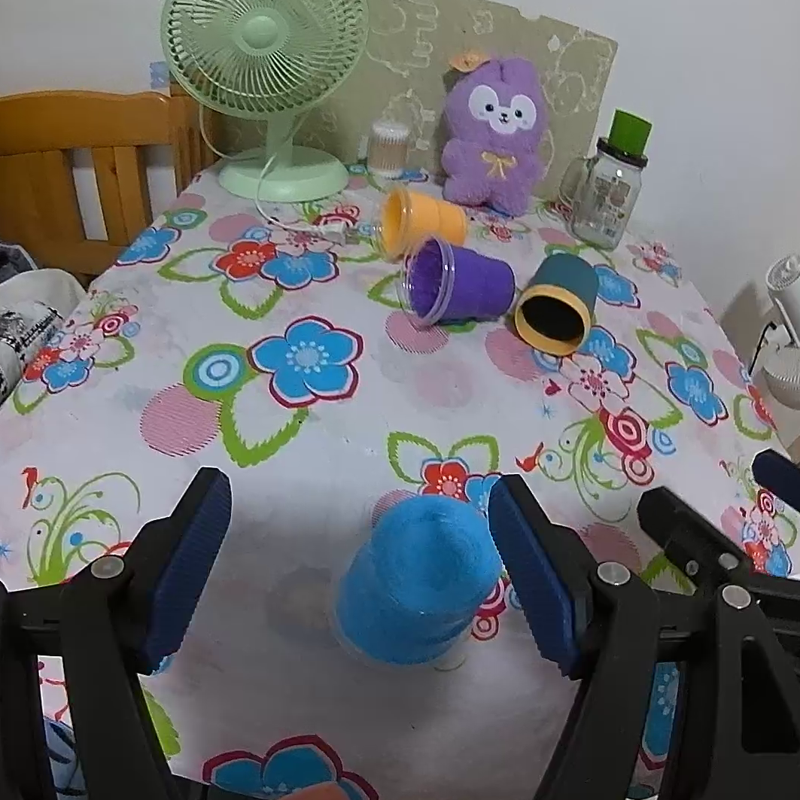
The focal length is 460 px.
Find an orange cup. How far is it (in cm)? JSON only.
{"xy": [420, 214], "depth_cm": 42.1}
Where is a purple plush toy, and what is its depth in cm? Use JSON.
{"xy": [495, 135], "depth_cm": 52.3}
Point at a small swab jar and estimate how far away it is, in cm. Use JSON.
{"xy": [390, 147], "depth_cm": 60.0}
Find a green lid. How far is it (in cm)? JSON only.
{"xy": [629, 134], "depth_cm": 45.4}
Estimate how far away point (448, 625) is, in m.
0.155
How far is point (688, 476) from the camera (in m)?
0.288
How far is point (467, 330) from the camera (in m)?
0.389
